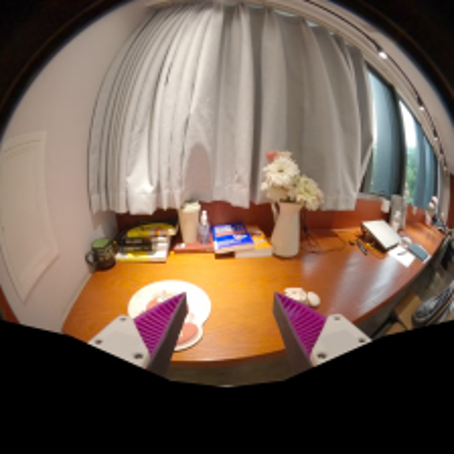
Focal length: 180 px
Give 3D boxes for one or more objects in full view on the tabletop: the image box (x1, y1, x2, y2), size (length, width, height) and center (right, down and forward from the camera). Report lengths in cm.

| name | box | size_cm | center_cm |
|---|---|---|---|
| white computer mouse | [308, 292, 320, 308] | [4.0, 2.7, 2.9] | [24.2, 21.1, 41.6] |

